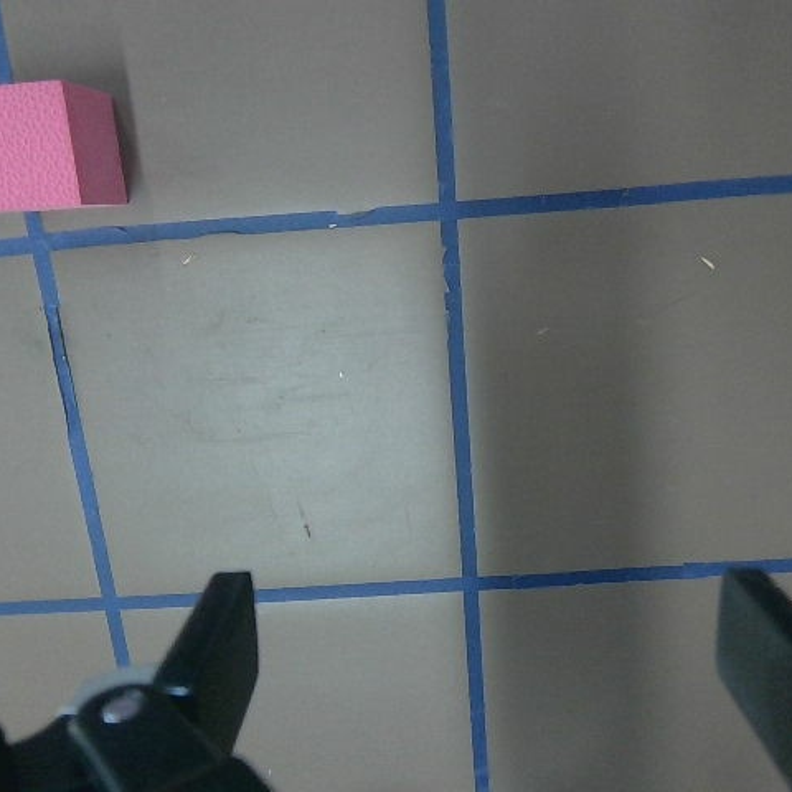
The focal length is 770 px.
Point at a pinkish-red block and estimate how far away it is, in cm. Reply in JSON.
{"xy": [33, 144], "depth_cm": 37.0}
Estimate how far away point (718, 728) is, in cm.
52.2
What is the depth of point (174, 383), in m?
0.463
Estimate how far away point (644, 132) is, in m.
0.418
